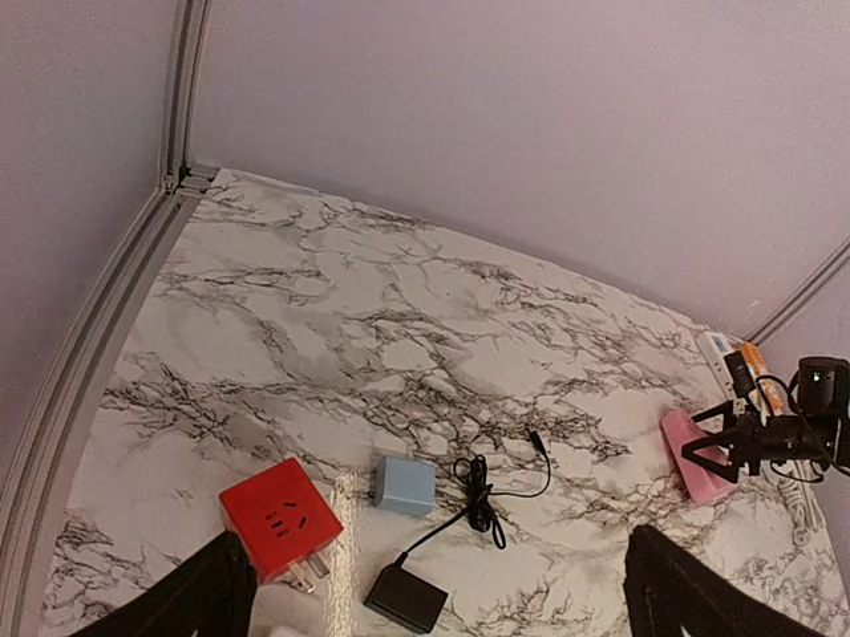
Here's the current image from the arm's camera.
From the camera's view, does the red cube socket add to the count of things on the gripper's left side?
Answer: Yes
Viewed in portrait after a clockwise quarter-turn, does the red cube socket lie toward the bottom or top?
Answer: Top
